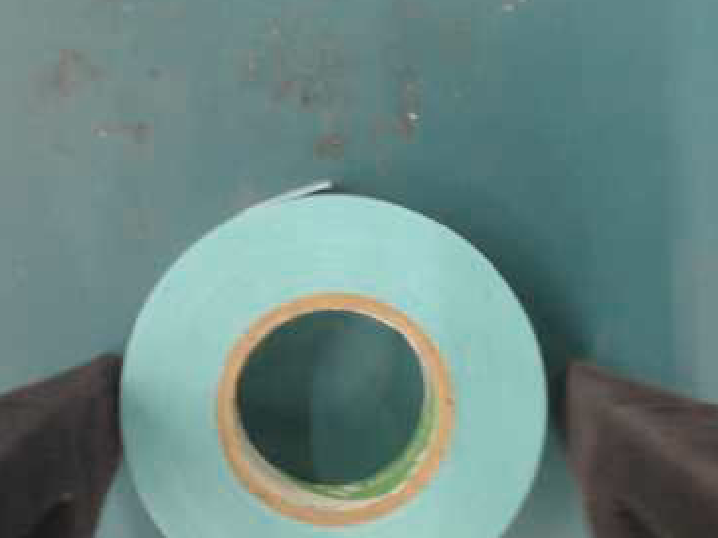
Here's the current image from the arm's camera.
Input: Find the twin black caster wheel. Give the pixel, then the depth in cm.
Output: This photo doesn't show any twin black caster wheel.
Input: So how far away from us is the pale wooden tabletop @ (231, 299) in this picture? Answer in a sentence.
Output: No pale wooden tabletop in view, so I can't say.
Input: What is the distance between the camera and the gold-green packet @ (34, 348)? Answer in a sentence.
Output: I can't answer that: there isn't a gold-green packet in the photo.
